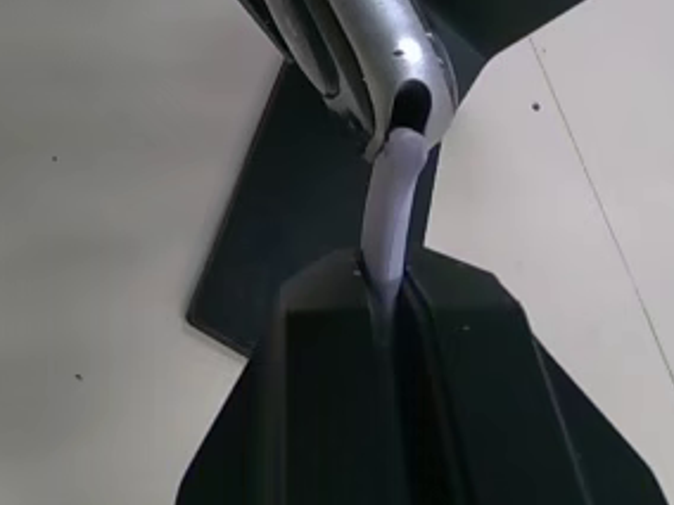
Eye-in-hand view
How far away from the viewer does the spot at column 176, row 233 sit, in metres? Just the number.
0.194
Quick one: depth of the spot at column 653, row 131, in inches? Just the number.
14.5
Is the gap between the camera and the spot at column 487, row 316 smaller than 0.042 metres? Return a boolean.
false
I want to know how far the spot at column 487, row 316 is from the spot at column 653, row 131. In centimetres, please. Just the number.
31.6
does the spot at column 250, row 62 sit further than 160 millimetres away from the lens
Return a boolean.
true
